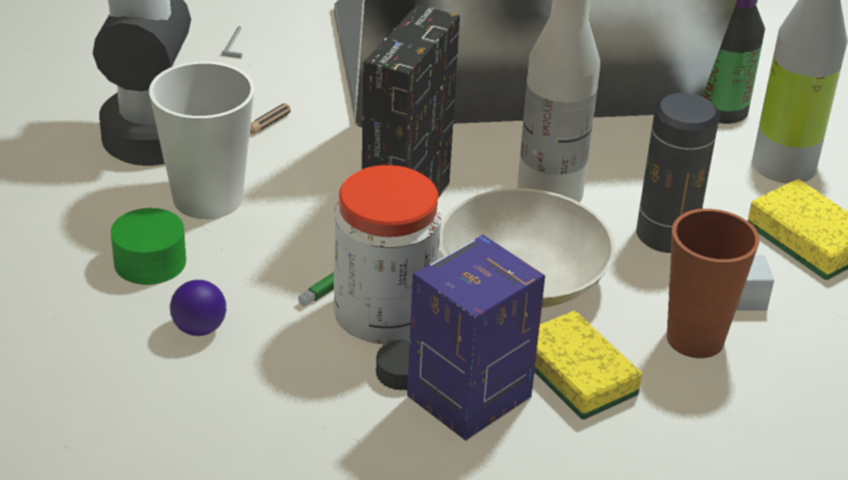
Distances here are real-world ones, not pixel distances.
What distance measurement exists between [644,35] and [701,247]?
0.259m

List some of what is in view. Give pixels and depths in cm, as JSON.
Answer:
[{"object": "box", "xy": [474, 335], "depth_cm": 109.6}, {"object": "jar", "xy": [382, 249], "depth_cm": 117.5}]

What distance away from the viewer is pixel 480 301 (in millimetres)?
1099

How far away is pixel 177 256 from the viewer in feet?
4.221

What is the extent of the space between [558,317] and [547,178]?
0.172m

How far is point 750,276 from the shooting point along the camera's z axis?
1.274 metres

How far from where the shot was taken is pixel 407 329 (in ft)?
4.033

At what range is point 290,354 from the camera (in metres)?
1.227

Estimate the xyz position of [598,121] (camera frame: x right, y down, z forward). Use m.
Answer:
(0.167, -0.113, 1.503)

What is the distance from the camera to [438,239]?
47.49 inches

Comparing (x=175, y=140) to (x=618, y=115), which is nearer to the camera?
(x=175, y=140)

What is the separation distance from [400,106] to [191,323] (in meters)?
0.238

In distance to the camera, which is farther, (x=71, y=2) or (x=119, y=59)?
(x=71, y=2)

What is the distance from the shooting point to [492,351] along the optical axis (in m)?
1.124

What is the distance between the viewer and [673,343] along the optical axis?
4.091 ft

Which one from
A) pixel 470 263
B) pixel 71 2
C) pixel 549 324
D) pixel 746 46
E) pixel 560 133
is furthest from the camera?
pixel 71 2

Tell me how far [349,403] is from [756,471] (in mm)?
305

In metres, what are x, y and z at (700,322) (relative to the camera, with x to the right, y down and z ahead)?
(0.214, 0.064, 1.215)
